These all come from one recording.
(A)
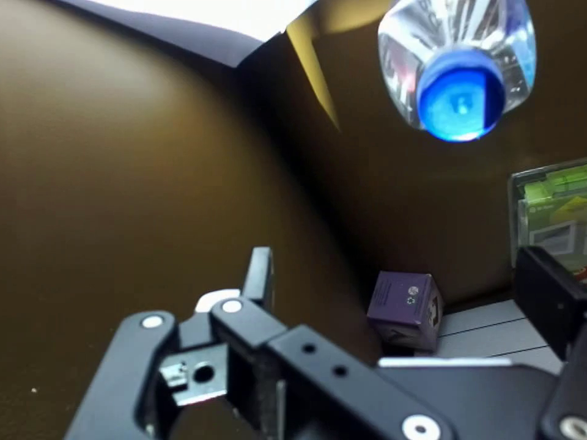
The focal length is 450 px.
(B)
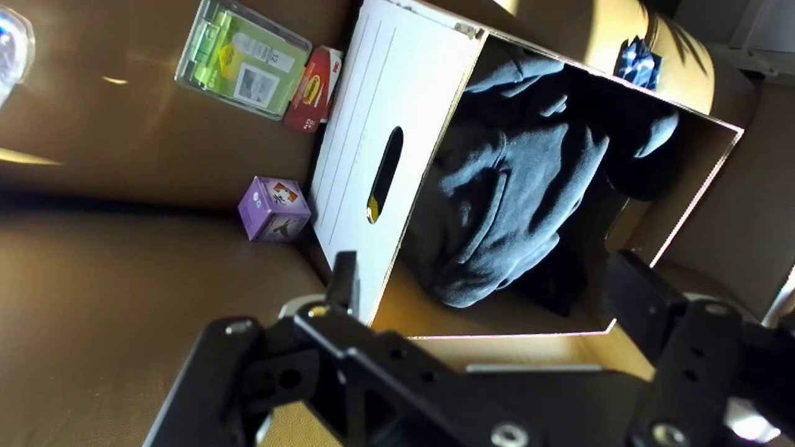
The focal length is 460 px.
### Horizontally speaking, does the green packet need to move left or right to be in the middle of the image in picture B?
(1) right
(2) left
1

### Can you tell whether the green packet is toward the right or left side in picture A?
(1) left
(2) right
2

